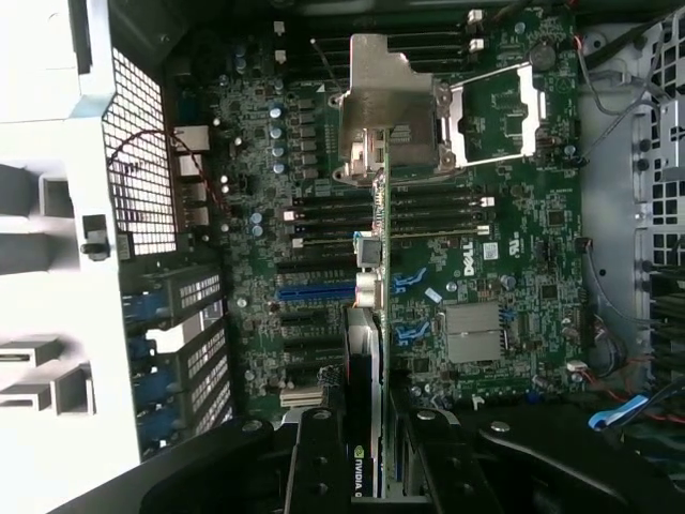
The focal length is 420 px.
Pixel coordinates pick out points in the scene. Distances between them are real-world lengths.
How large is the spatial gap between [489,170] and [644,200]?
14.0cm

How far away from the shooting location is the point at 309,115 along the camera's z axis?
1.035ft

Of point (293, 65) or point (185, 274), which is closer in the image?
point (185, 274)

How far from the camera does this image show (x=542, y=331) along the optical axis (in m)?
0.338

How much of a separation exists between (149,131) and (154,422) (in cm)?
15.5

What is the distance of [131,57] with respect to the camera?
24.2cm

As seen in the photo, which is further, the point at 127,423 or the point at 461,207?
the point at 461,207

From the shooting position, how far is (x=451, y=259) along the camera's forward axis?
0.332 meters

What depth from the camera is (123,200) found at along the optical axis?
22.1 cm

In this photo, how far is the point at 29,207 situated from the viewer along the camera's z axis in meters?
0.336

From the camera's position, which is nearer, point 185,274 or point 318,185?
point 185,274

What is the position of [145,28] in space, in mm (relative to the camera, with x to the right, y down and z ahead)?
(-111, -132, 236)

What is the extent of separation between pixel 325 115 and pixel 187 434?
237 mm

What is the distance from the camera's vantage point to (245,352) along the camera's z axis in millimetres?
335

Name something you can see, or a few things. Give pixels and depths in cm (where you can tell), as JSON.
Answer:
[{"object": "silver processor socket", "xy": [399, 101]}, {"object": "gpu", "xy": [364, 364], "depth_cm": 13.9}]

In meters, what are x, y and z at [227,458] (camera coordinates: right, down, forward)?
(-0.024, 0.042, 0.089)

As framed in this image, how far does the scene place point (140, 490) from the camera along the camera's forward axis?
0.248ft

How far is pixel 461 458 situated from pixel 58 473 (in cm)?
40.6
